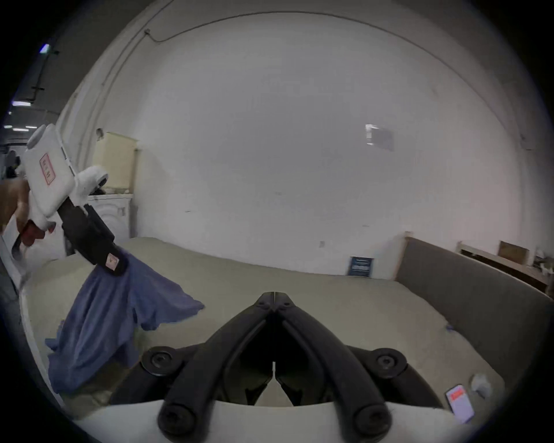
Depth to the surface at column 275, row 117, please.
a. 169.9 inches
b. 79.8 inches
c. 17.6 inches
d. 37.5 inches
d
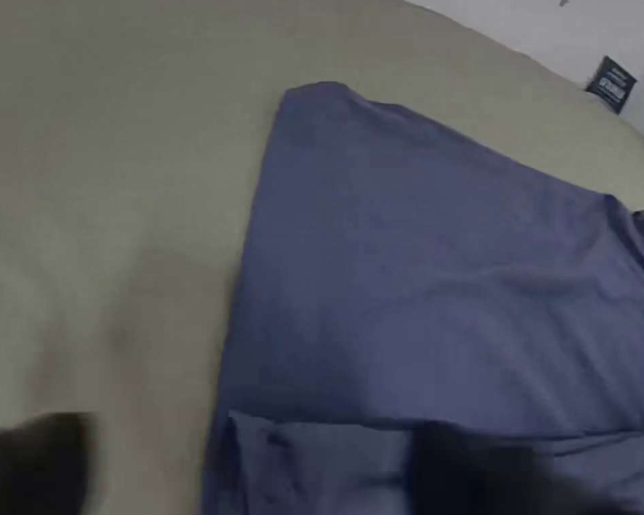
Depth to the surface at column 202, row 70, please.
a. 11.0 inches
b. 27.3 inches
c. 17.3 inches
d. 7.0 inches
a
